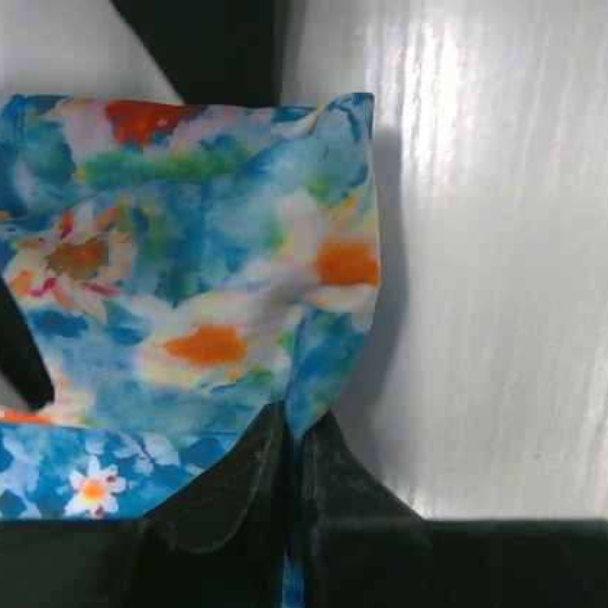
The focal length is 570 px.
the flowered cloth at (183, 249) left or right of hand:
left
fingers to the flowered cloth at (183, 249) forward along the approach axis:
2.1 centimetres
